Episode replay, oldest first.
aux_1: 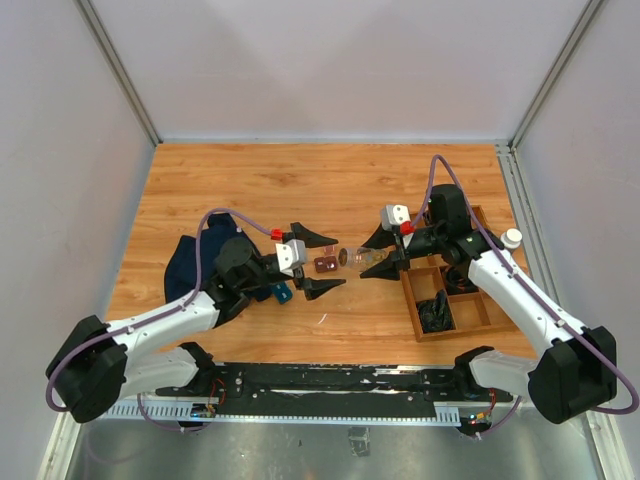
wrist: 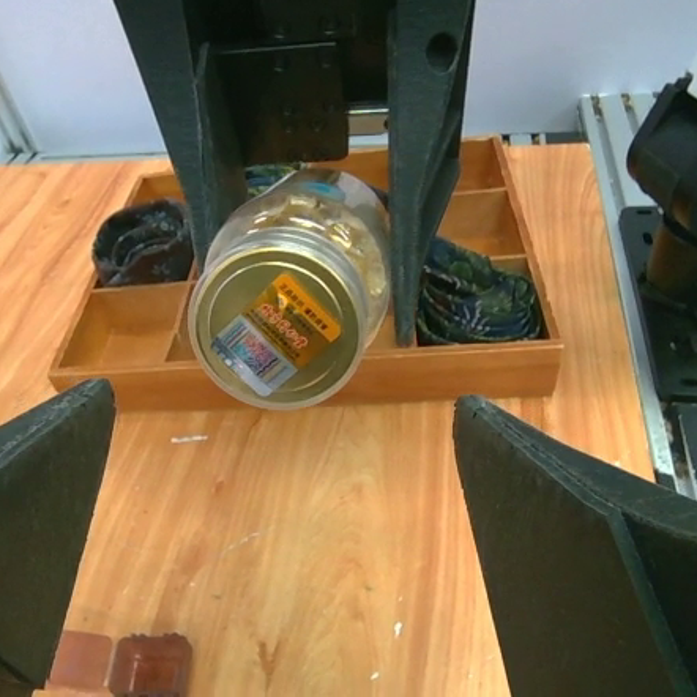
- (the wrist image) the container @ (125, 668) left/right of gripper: Left.
